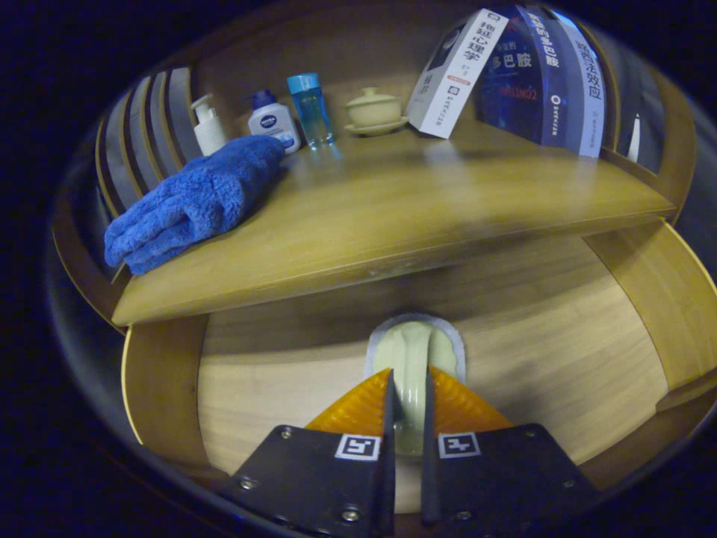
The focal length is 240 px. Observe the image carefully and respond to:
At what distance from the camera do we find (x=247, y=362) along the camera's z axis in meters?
0.213

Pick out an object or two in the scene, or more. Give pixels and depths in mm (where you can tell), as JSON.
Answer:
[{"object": "white pump bottle", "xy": [209, 127]}, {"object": "clear blue bottle", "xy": [311, 107]}, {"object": "saucer", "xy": [376, 128], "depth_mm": 255}, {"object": "folded blue fluffy towel", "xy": [190, 202]}, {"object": "open wooden drawer", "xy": [585, 351], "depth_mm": 122}]

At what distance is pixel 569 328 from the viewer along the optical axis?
142 millimetres

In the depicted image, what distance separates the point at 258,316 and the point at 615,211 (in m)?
0.332

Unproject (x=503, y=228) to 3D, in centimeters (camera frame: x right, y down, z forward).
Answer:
(6.5, -2.3, 9.7)

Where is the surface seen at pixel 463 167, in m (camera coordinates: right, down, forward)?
(0.072, -0.087, 0.152)

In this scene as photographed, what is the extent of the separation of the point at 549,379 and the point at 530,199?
0.491 ft

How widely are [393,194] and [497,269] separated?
0.454 ft

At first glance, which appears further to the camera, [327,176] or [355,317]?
[355,317]

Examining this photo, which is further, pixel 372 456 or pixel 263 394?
pixel 263 394

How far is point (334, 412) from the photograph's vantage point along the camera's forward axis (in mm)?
89

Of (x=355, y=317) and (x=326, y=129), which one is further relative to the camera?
(x=326, y=129)

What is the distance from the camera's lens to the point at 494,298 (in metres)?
0.186

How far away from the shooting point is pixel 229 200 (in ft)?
0.465

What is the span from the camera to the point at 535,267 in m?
0.193

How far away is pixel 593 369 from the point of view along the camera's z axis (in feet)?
0.357

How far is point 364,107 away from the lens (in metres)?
0.234

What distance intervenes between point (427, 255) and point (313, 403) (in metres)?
0.163
